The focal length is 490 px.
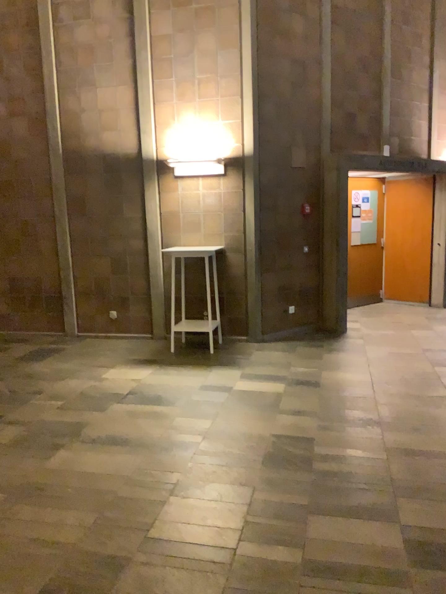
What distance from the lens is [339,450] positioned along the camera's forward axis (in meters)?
3.22

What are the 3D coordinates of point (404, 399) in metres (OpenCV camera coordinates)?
(1.49, 0.89, 4.05)

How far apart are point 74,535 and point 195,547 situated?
1.96 feet

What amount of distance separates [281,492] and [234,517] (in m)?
0.35

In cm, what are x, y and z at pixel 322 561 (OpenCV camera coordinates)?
(45, 120, 218)

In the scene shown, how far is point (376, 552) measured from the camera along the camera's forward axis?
7.34 feet

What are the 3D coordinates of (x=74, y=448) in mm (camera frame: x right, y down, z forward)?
(-992, 1058, 3316)

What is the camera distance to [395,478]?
9.37 ft

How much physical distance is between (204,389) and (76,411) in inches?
43.1

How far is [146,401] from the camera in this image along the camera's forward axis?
4.12m

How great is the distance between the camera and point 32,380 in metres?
4.78

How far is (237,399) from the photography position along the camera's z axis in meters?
4.15

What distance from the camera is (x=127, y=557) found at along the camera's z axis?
7.30ft

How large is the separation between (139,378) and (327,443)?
207cm

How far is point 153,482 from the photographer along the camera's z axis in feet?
9.37

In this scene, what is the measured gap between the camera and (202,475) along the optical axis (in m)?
2.93
